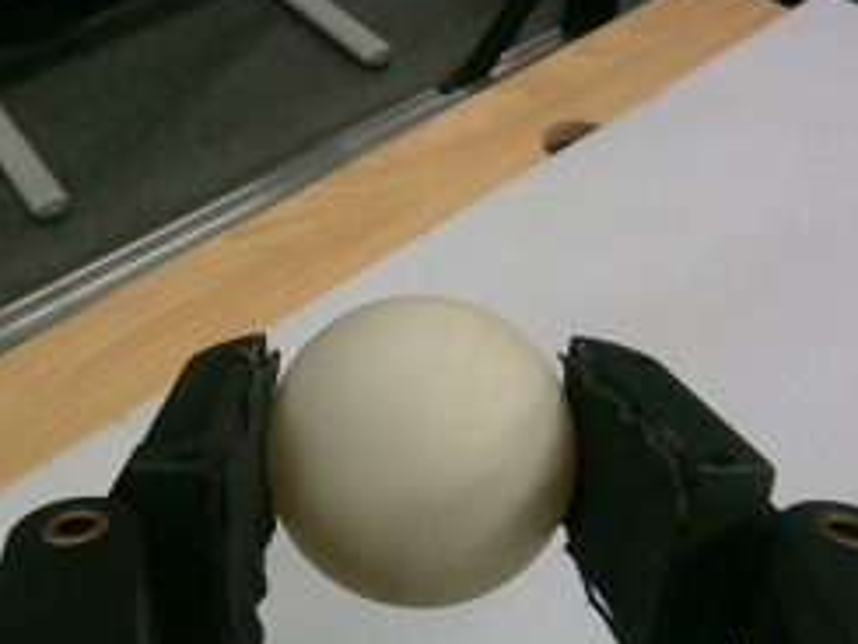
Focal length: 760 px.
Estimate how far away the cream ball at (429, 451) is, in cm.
9.2
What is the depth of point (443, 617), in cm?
31.2
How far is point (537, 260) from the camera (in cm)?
42.5
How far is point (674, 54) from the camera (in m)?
0.569
